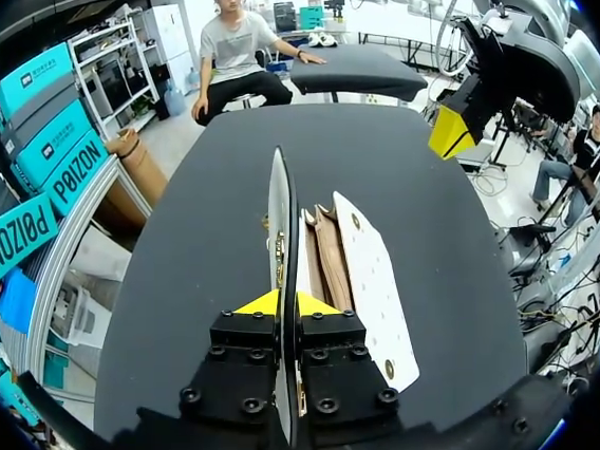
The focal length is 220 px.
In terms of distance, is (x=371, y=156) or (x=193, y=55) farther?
(x=193, y=55)

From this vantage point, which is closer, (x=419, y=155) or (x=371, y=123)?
(x=419, y=155)

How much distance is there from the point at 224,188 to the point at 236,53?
1.35 metres

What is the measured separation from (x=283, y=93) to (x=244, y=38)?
503mm

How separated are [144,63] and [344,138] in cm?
384.1

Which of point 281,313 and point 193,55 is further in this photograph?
point 193,55

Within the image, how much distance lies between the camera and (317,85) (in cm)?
90.0

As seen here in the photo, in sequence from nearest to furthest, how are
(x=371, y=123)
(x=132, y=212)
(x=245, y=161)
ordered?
1. (x=245, y=161)
2. (x=371, y=123)
3. (x=132, y=212)

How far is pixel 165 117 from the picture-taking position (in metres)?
2.86

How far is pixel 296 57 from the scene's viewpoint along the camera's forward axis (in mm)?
1085

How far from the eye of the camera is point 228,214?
38.4cm

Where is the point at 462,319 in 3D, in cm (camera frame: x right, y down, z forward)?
(23.2, 13.7, 23.6)

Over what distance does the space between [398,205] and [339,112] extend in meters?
0.38

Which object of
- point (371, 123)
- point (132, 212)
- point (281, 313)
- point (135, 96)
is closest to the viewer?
point (281, 313)

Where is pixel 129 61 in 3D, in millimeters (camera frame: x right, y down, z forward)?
(-2680, -2564, 2016)

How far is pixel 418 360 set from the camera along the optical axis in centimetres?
21.6

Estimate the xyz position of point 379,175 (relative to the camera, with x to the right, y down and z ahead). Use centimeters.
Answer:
(15.8, -9.5, 41.5)

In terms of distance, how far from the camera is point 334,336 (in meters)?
0.08

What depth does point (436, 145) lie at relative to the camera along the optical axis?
0.15 meters

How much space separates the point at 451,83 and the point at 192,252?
4773 mm

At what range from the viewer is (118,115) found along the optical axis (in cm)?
225.6

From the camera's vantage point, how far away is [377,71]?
0.89 metres

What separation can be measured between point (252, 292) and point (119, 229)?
4.701 feet
